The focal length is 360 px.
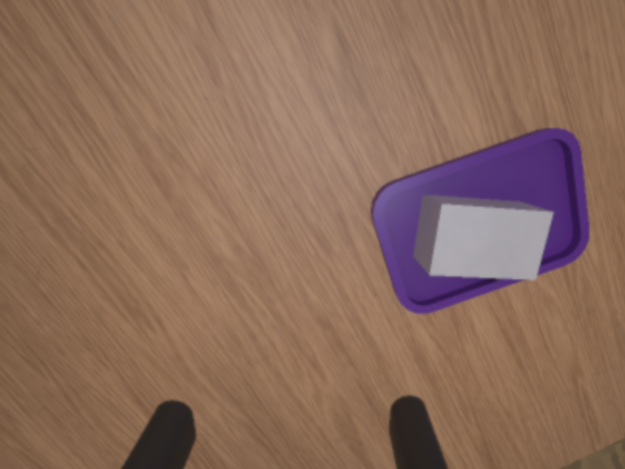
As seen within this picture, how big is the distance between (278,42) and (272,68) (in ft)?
0.05

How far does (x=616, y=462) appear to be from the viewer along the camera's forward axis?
142.1 centimetres

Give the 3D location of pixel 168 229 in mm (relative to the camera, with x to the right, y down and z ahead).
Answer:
(-99, -3, 262)

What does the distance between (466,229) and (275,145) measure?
0.453 ft

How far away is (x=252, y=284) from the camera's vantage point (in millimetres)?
275

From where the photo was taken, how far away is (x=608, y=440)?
0.33 metres

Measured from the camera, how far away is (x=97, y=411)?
301 millimetres

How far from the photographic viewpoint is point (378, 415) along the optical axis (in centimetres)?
31.2

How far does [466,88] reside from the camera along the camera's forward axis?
0.24 meters

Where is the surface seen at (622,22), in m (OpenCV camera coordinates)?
(0.210, -0.143, 0.232)

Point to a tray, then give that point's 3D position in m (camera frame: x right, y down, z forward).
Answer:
(494, 176), at (0.133, -0.042, 0.254)

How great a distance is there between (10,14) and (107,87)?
0.06 m

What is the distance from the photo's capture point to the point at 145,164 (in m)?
0.25

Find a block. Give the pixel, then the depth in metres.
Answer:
(480, 238), 0.227 metres

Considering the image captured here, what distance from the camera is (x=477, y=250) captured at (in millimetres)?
229

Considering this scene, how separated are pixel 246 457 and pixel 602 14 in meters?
0.44
